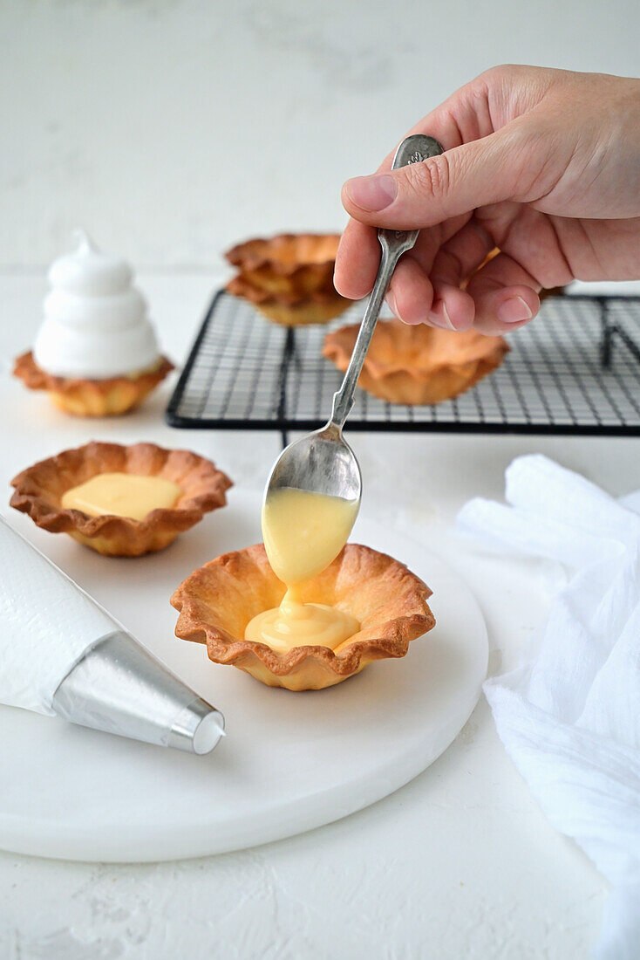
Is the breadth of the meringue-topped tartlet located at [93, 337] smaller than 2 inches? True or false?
False
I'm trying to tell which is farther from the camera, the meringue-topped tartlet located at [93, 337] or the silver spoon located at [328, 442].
The meringue-topped tartlet
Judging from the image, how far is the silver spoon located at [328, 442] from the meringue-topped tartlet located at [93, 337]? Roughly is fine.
Approx. 23 centimeters
